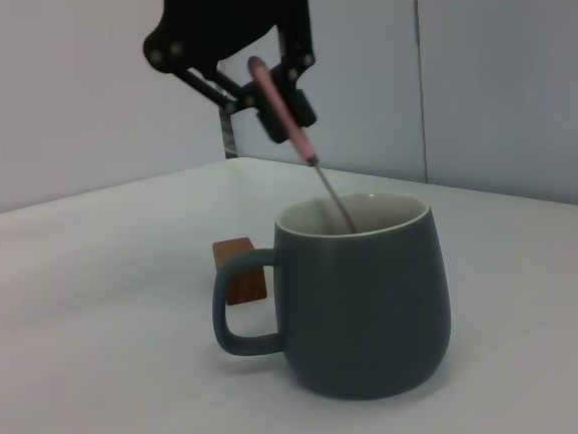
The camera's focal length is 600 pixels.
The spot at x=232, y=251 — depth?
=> 45 centimetres, roughly.
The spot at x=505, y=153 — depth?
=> 60 centimetres, roughly.
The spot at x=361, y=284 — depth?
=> 28 centimetres, roughly.
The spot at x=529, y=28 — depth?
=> 55 centimetres, roughly.
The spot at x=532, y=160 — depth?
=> 58 centimetres, roughly.
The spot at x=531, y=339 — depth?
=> 34 centimetres, roughly.
